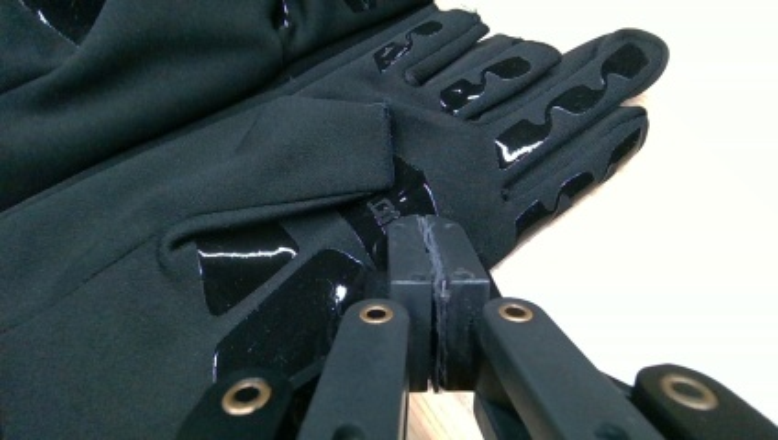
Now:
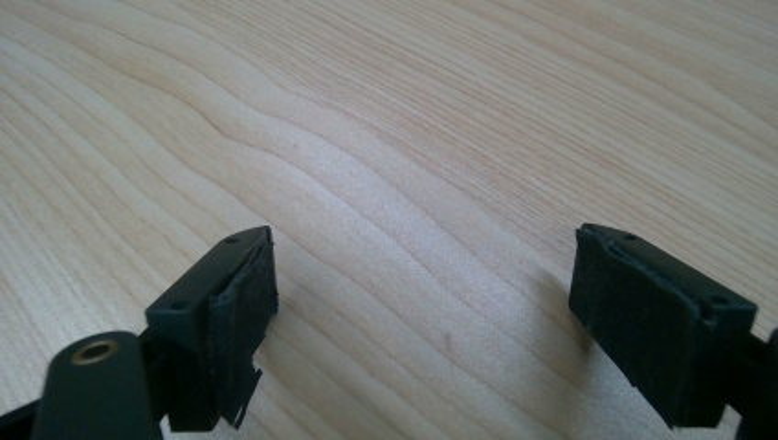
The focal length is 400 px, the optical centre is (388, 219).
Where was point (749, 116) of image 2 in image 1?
out of view
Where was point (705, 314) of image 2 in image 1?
on the gripper
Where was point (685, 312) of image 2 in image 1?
on the gripper
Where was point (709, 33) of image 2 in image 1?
out of view
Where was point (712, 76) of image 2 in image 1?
out of view
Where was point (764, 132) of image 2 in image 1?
out of view
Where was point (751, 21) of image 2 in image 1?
out of view
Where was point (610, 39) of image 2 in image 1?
out of view
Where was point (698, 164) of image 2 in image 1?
out of view
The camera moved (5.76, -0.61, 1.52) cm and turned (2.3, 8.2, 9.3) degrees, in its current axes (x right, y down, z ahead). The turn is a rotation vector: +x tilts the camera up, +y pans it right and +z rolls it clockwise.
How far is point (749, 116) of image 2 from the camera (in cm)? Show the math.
In image 1: out of view, so can't triangulate
Depth ≈ 13.5 cm
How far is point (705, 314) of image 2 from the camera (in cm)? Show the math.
In image 1: it moves with the camera, so can't triangulate
Depth ≈ 5.6 cm
